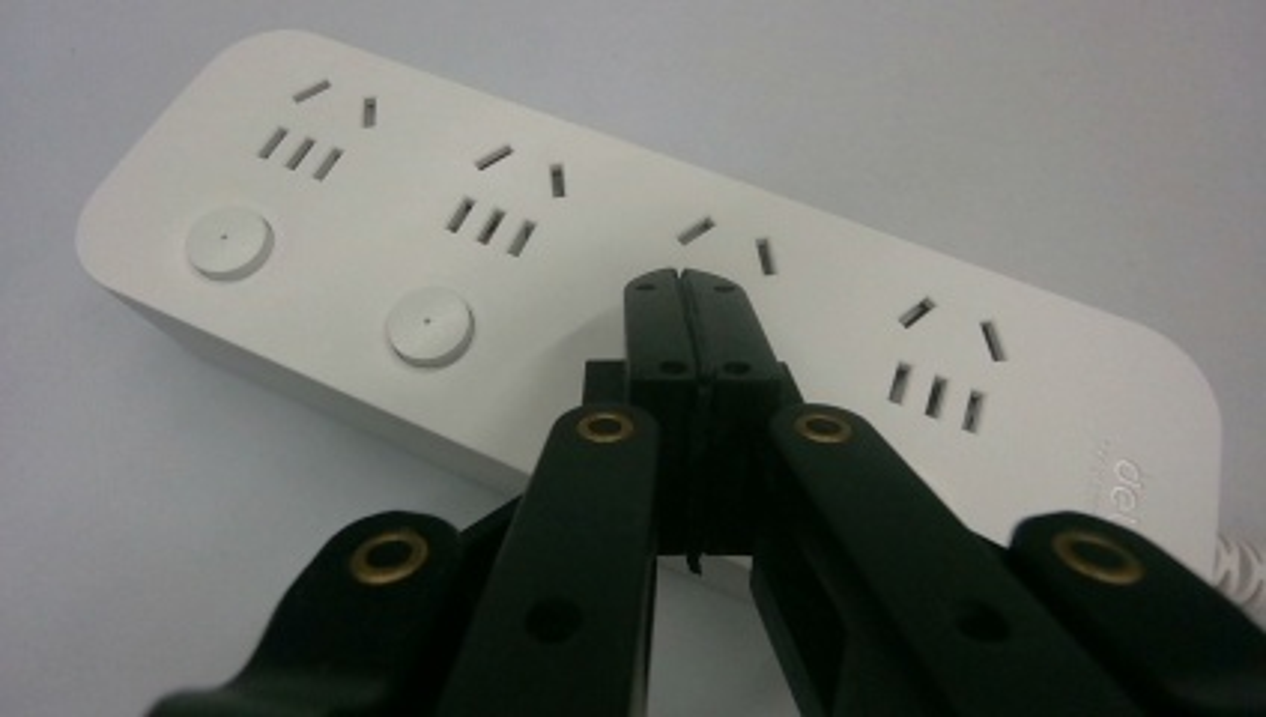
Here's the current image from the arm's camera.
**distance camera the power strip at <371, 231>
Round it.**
0.12 metres

